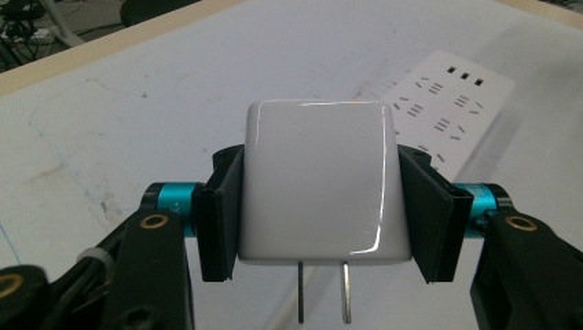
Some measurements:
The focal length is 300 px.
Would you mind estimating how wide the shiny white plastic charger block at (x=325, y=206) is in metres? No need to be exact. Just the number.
0.05
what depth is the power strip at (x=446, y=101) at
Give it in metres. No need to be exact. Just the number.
0.27
